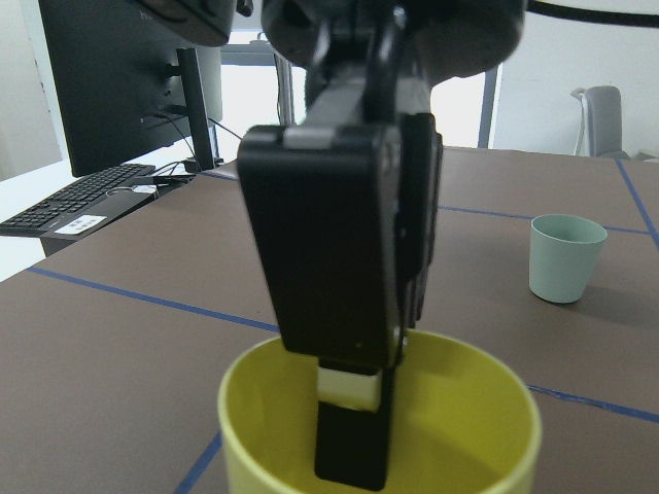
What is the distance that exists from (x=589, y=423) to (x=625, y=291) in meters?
0.240

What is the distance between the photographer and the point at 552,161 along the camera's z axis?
102.4cm

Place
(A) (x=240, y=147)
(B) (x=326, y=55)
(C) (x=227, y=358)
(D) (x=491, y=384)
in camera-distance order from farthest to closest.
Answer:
1. (C) (x=227, y=358)
2. (D) (x=491, y=384)
3. (B) (x=326, y=55)
4. (A) (x=240, y=147)

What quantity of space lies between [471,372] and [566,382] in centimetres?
34.6

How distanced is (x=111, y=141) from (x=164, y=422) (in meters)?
0.654

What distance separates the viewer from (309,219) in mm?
95

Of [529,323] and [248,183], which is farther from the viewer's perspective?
[529,323]

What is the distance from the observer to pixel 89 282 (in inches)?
23.75

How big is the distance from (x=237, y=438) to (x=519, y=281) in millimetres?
548

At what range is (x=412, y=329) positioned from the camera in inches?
6.12

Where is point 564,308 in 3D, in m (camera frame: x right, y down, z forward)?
(0.265, 0.067, 0.538)

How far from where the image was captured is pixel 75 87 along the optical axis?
0.795 metres

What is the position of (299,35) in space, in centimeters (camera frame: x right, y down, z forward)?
(-0.9, -6.4, 14.2)

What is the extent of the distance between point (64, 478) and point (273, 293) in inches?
13.54

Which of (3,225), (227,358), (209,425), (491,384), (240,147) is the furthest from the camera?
(3,225)

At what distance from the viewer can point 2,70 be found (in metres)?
1.790

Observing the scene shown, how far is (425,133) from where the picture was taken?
129 millimetres

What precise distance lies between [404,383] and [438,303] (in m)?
0.409

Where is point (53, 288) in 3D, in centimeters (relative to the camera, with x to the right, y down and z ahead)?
(-34.3, 4.9, 59.2)

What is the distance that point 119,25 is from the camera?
2.823ft

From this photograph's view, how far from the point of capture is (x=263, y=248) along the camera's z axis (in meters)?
0.103

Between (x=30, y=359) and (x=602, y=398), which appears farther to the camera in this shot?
(x=30, y=359)

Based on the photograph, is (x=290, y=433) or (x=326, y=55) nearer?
(x=326, y=55)
